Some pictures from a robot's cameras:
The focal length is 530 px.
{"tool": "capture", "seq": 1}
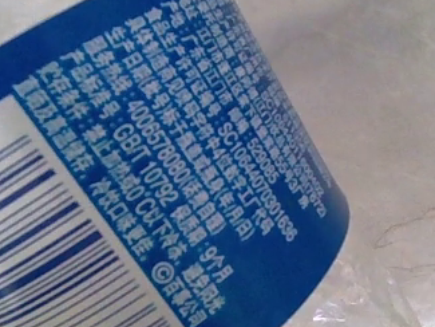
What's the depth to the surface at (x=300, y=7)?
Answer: The depth at the surface at (x=300, y=7) is 13.8 cm.
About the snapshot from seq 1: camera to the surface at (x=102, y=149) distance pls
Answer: Looking through the camera, the surface at (x=102, y=149) is about 6.2 cm away.
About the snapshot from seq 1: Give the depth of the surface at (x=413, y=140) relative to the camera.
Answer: From the lens, the surface at (x=413, y=140) is about 13.7 cm away.
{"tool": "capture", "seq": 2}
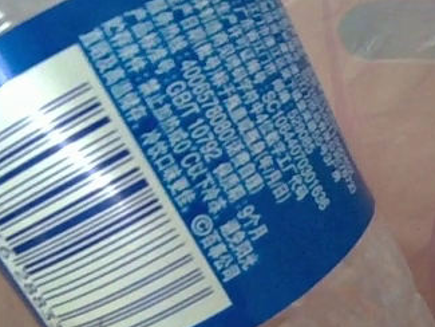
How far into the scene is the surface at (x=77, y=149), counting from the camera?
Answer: The range from the camera to the surface at (x=77, y=149) is 6.6 cm.
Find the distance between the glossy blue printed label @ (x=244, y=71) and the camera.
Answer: The glossy blue printed label @ (x=244, y=71) is at a depth of 7.0 cm.
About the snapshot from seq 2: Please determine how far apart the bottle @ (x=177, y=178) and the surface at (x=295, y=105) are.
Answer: Measured in 3D, the distance from the bottle @ (x=177, y=178) to the surface at (x=295, y=105) is 2.0 cm.
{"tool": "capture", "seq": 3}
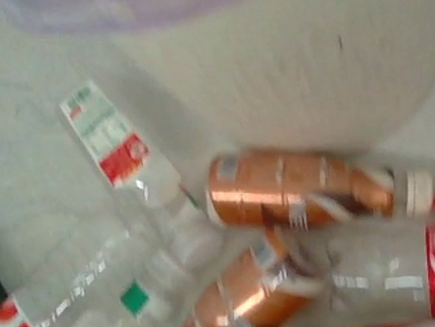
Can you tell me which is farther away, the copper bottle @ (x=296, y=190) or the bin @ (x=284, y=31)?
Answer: Of the pair the copper bottle @ (x=296, y=190) and the bin @ (x=284, y=31), the one farther out is the copper bottle.
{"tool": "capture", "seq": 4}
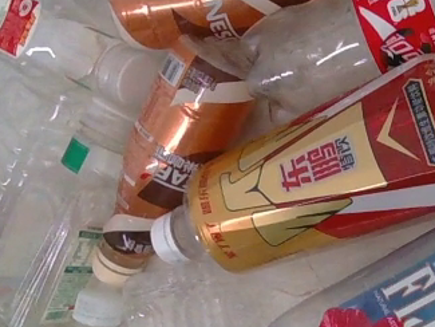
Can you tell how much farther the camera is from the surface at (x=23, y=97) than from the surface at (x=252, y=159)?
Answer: The difference in camera distance, the surface at (x=23, y=97) minus the surface at (x=252, y=159), is 13.5 cm.
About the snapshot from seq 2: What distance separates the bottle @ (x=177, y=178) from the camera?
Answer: As far as I can tell, the bottle @ (x=177, y=178) is 6.7 cm from the camera.
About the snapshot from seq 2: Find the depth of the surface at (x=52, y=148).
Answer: From where the picture was taken, the surface at (x=52, y=148) is about 6.6 cm away.
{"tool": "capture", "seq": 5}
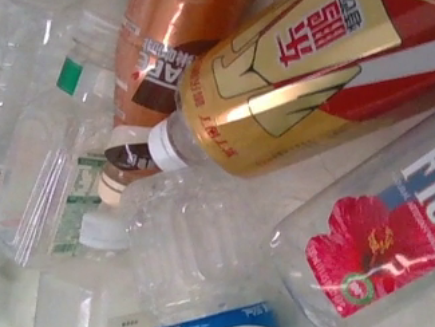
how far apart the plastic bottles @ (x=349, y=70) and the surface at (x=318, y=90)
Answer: The Euclidean distance from the plastic bottles @ (x=349, y=70) to the surface at (x=318, y=90) measures 1.5 cm.
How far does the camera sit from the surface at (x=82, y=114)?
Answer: The surface at (x=82, y=114) lies at roughly 32.8 cm from the camera.
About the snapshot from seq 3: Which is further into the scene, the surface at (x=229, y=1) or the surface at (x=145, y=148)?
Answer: For the surface at (x=229, y=1) versus the surface at (x=145, y=148), the deeper object is the surface at (x=145, y=148).
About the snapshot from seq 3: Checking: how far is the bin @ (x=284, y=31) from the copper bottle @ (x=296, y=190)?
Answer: The bin @ (x=284, y=31) and the copper bottle @ (x=296, y=190) are 13.1 cm apart.
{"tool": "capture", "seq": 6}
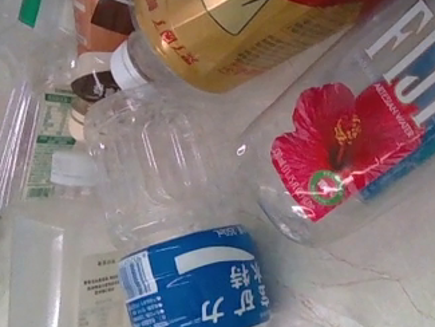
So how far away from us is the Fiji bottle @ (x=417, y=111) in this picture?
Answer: Looking through the camera, the Fiji bottle @ (x=417, y=111) is about 15.8 cm away.
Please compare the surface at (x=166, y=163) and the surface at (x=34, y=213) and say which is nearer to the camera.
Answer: Of the surface at (x=166, y=163) and the surface at (x=34, y=213), the camera is closer to the surface at (x=166, y=163).
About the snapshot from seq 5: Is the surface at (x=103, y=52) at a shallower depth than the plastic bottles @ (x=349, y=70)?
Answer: no
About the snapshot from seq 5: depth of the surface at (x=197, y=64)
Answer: The camera's distance to the surface at (x=197, y=64) comes out to 24.3 cm.
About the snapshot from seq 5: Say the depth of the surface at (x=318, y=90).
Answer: Measured from the camera, the surface at (x=318, y=90) is 20.1 cm away.
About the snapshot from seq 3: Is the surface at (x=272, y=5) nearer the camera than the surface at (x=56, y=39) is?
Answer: yes
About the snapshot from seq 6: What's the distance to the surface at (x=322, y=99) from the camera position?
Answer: From the lens, the surface at (x=322, y=99) is about 17.9 cm away.
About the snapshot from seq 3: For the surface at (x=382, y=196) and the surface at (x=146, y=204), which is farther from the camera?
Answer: Looking at the surface at (x=382, y=196) and the surface at (x=146, y=204), the one further back is the surface at (x=146, y=204).
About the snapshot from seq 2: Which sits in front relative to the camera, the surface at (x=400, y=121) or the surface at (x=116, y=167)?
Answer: Of the surface at (x=116, y=167) and the surface at (x=400, y=121), the one nearer the lens is the surface at (x=116, y=167).
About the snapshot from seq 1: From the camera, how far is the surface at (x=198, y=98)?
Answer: The camera sees the surface at (x=198, y=98) at a depth of 6.7 cm.
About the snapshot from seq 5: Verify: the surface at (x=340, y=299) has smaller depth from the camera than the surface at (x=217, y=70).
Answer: yes
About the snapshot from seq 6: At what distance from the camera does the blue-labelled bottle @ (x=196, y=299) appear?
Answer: Looking through the camera, the blue-labelled bottle @ (x=196, y=299) is about 21.7 cm away.
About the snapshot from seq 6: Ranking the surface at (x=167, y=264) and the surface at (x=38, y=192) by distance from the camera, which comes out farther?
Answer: When the surface at (x=167, y=264) and the surface at (x=38, y=192) are compared by camera distance, the farther is the surface at (x=38, y=192).
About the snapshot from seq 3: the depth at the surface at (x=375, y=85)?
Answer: The surface at (x=375, y=85) is at a depth of 35.1 cm.
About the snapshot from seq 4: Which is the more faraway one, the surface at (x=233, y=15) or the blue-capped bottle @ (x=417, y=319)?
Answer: Of the two, the surface at (x=233, y=15) and the blue-capped bottle @ (x=417, y=319), the farther is the surface at (x=233, y=15).
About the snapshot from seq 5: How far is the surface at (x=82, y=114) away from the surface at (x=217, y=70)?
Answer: The surface at (x=82, y=114) and the surface at (x=217, y=70) sit about 12.9 cm from each other.
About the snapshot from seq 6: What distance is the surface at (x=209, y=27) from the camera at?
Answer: The surface at (x=209, y=27) lies at roughly 20.8 cm from the camera.
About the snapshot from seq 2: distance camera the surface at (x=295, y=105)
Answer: The range from the camera to the surface at (x=295, y=105) is 7.4 cm.
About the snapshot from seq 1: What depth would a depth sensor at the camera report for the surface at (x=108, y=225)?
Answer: Measured from the camera, the surface at (x=108, y=225) is 6.2 cm away.
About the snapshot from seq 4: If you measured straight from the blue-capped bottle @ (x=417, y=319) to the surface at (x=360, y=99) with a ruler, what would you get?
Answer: Between the blue-capped bottle @ (x=417, y=319) and the surface at (x=360, y=99), the distance is 9.7 cm.
